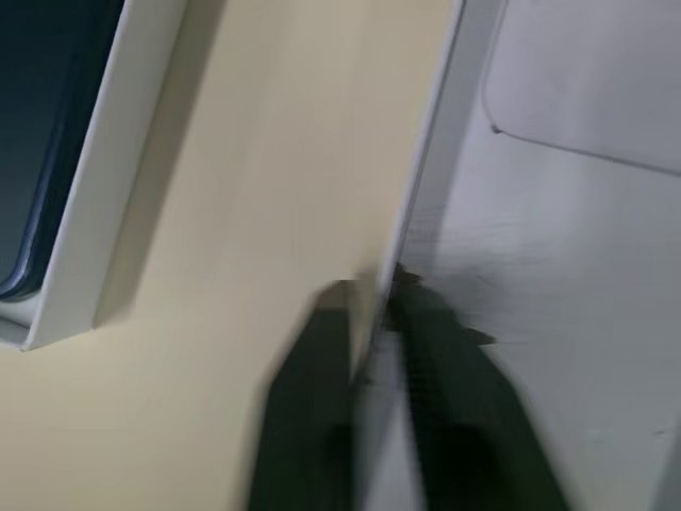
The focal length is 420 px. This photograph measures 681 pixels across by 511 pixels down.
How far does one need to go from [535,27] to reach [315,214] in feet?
0.244

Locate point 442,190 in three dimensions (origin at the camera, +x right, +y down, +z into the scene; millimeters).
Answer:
(27, -16, 105)

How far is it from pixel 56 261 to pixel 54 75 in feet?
0.146

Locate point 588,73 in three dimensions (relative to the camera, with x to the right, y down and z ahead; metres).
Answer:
(0.065, -0.046, 0.107)

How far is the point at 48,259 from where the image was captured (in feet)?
0.343

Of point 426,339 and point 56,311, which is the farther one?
point 56,311

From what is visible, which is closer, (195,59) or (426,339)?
(426,339)

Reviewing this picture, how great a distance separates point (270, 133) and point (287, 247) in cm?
3.2

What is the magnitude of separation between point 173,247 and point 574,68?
0.381 ft

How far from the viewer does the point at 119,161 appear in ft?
0.353

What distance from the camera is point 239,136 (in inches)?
4.55

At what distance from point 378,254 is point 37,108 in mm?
89

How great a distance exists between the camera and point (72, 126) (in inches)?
3.97

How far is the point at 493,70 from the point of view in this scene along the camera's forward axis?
106 millimetres

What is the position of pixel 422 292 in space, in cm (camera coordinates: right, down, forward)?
(1.7, 0.8, 8.4)

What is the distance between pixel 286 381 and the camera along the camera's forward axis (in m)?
0.068

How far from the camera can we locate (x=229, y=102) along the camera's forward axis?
116mm

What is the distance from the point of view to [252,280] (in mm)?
115

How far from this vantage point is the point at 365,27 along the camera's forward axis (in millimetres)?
110

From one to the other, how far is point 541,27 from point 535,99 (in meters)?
0.019
